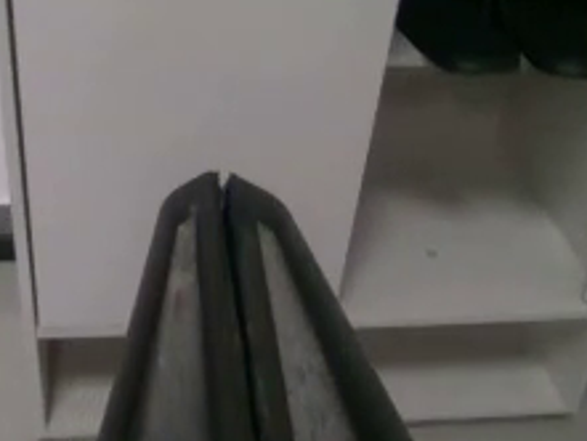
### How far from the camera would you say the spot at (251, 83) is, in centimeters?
56.9 centimeters

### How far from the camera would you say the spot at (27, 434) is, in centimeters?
76.9 centimeters

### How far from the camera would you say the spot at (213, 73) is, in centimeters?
55.8 centimeters

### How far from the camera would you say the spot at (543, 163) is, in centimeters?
89.1 centimeters

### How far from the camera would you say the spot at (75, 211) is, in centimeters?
59.4 centimeters

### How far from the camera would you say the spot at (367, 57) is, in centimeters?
57.9 centimeters

